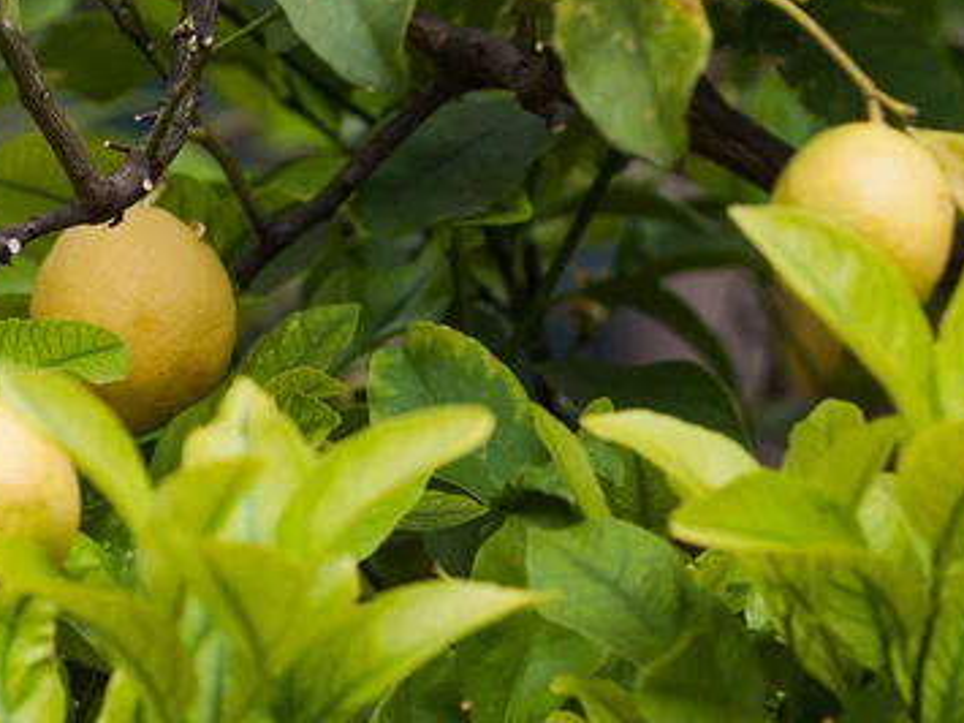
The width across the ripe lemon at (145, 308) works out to 6.5 centimetres.
